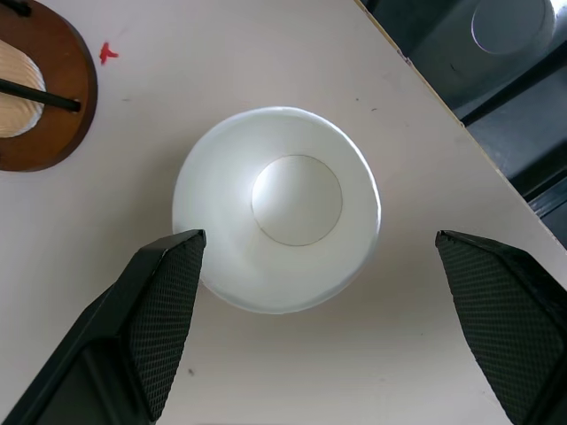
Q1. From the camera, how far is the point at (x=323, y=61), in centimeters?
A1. Looks like 20.2 centimeters.

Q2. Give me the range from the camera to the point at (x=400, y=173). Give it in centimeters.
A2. About 20.5 centimeters.

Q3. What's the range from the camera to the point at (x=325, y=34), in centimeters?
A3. Its depth is about 20.0 centimeters.

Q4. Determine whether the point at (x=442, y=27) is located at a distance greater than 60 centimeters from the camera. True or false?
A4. false

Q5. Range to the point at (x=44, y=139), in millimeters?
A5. That's 213 millimeters.

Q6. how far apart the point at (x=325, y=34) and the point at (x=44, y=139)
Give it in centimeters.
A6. Looks like 18.1 centimeters.

